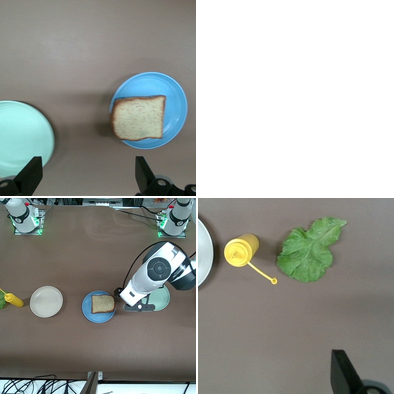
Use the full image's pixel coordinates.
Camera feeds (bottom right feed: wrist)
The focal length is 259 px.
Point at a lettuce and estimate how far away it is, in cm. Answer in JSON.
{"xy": [310, 250], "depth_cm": 56.5}
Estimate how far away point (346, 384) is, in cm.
11.5
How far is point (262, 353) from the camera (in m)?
0.62
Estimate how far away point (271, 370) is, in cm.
63.2
